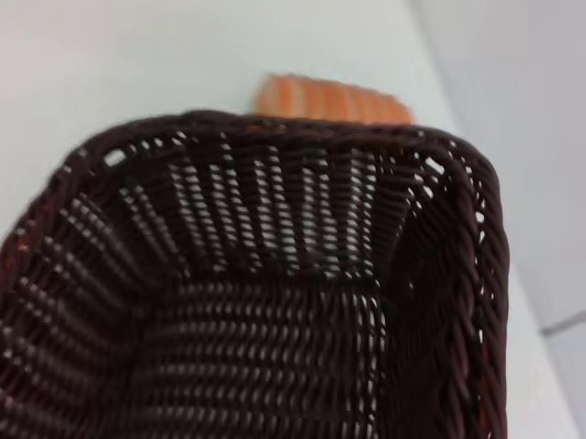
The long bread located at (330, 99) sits 42.8 centimeters from the camera.
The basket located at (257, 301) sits 35.4 centimeters from the camera.
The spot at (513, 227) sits 50.2 centimeters from the camera.
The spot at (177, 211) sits 33.0 centimeters from the camera.
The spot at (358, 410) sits 33.1 centimeters from the camera.
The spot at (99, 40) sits 40.4 centimeters from the camera.
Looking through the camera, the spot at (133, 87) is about 39.6 centimeters away.
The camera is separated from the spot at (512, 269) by 49.9 centimeters.
